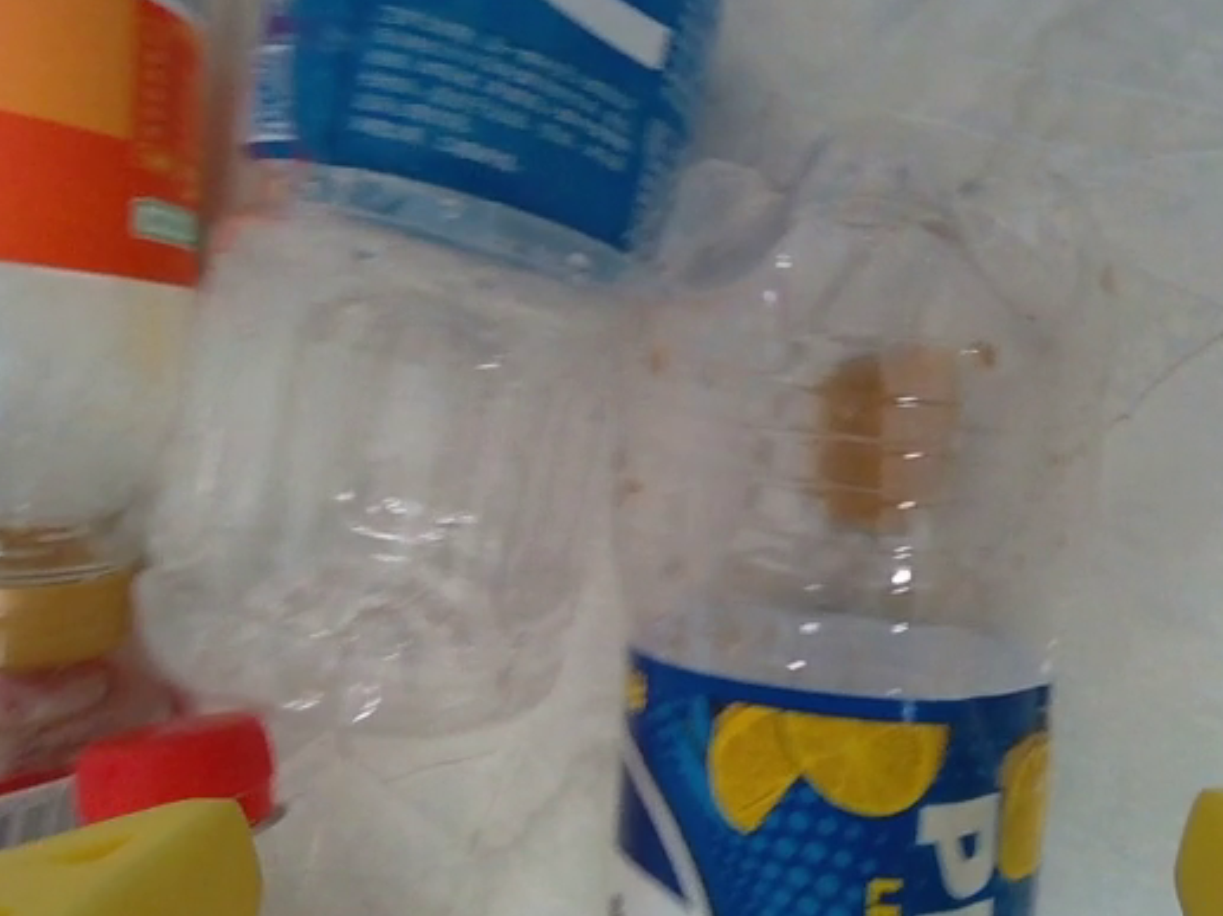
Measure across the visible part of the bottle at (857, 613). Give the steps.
Actual size ≈ 7.1 cm
Opposite edges: (627, 591), (1039, 631)
Size in the image = √((1039 - 627)² + (631 - 591)²) = 414 px
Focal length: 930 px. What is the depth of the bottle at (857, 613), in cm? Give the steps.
Distance from the camera = focal length · actual size / size in the image = 930 · 7.1 / 414 = 15.9 cm
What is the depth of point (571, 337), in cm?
17.2
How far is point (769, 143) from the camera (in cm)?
16.2
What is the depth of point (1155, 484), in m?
0.145
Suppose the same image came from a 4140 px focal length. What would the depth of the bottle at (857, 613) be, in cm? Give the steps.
Distance from the camera = focal length · actual size / size in the image = 4140 · 7.1 / 414 = 71.0 cm
